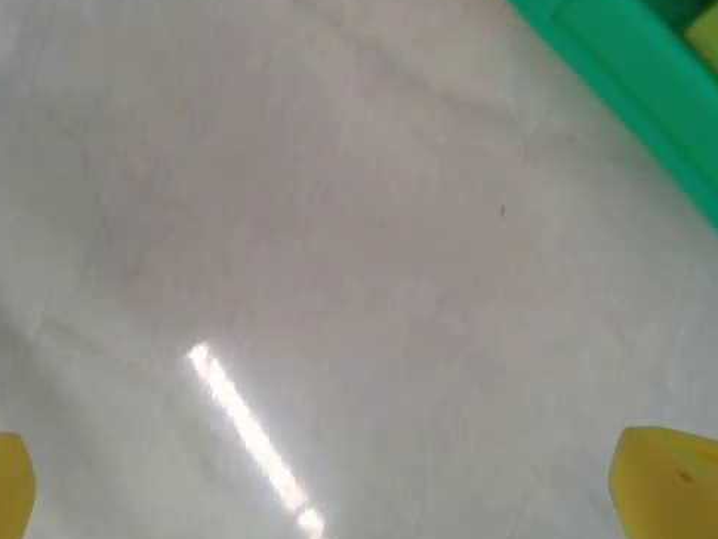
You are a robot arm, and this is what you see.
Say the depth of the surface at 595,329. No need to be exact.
23 cm
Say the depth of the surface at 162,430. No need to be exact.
27 cm
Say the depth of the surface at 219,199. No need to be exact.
25 cm
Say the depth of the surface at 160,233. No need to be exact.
25 cm
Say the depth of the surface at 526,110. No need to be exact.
22 cm
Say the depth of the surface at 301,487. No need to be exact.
26 cm
